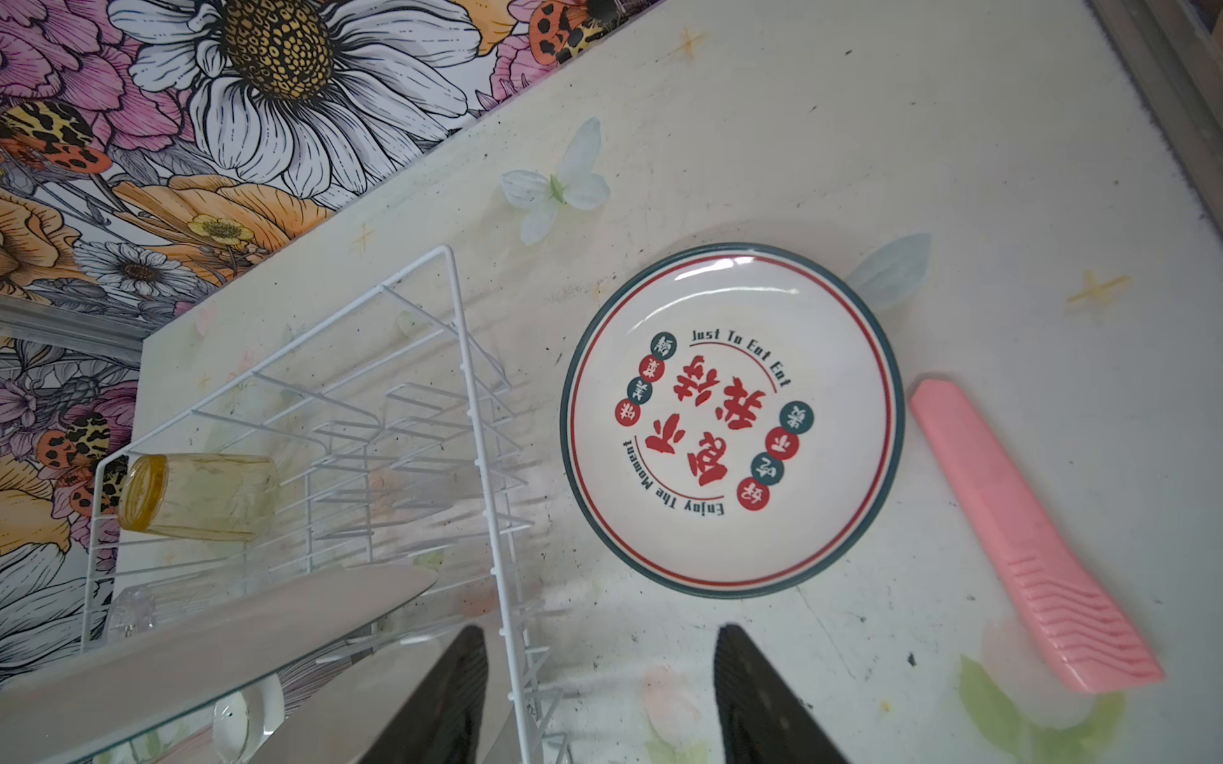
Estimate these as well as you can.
more distant of the dish rack at (376, 409) / the plate at (732, 407): The dish rack.
estimated width of the plate at (732, 407): 20 centimeters.
range the plate at (732, 407) to the dish rack at (376, 409): 34 centimeters.
